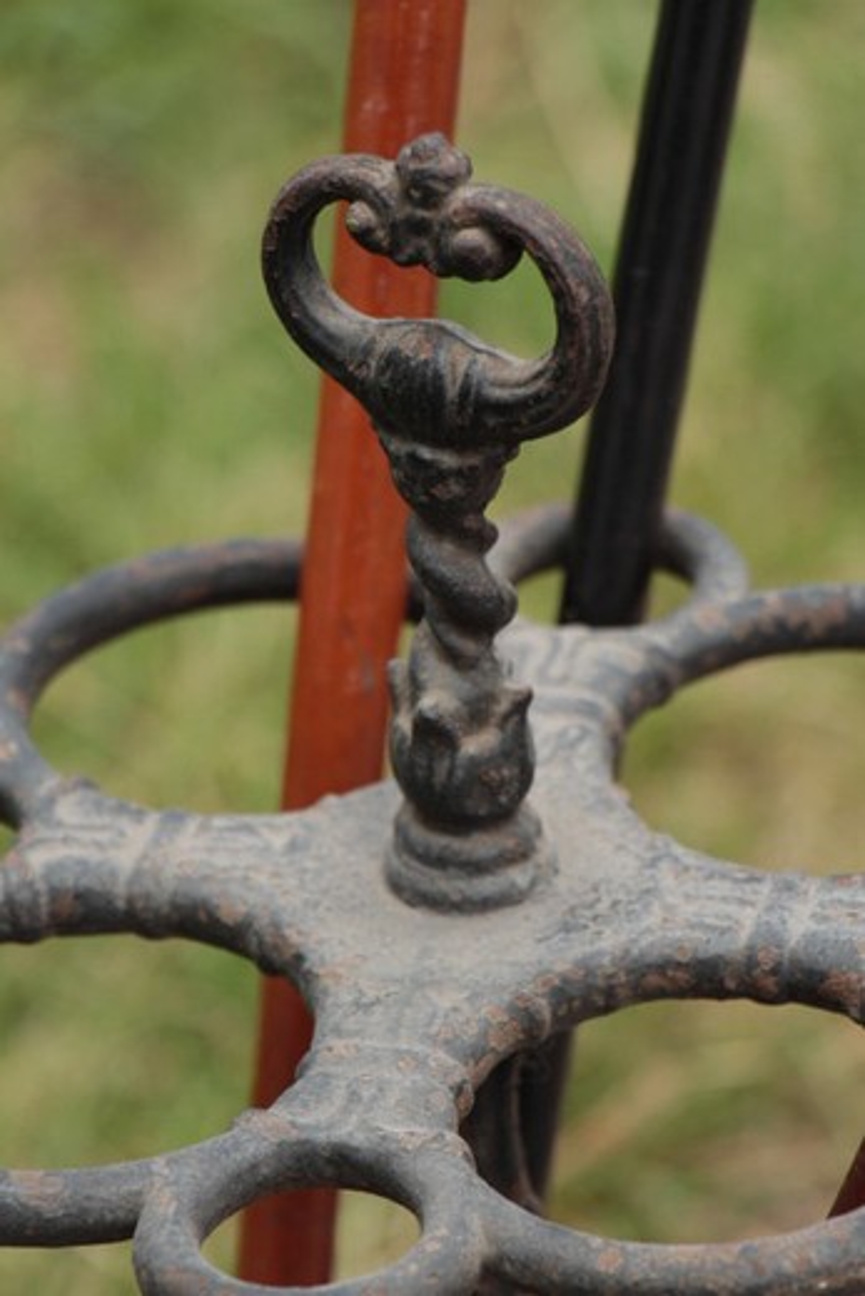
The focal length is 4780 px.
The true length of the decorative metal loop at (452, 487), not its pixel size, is 5.5 inches.
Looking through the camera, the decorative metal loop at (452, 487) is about 34.1 inches away.
